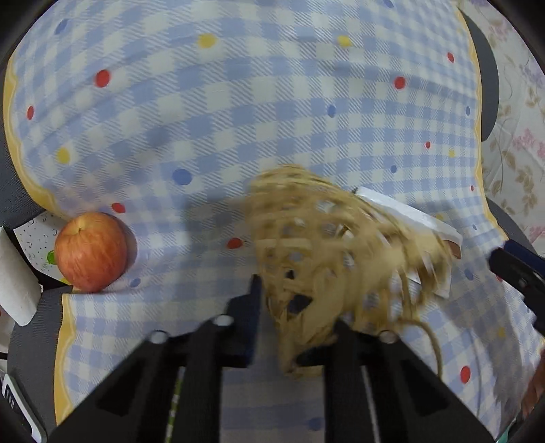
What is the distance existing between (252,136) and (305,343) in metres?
0.13

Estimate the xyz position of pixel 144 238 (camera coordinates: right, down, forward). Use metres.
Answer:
(-0.130, 0.008, 0.188)

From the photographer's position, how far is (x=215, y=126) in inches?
4.94

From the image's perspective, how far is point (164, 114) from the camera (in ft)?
0.35

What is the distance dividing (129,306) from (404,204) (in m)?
0.27

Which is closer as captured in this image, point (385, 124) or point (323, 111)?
point (323, 111)

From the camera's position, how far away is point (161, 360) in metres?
0.06

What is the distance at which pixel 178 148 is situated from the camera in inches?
5.05

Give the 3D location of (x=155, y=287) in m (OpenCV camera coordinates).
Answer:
(-0.095, 0.047, 0.148)

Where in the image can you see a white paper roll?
(17, 283)

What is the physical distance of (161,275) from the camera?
16.0cm

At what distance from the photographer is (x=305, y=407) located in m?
0.09

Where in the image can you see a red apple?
[90,252]

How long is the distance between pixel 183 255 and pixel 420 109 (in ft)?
0.96

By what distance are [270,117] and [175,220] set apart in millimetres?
121

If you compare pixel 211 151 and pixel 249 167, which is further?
pixel 249 167

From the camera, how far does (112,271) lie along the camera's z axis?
0.14 metres

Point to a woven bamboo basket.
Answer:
(341, 259)

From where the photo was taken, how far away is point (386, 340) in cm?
6.5

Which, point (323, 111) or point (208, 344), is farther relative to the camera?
point (323, 111)
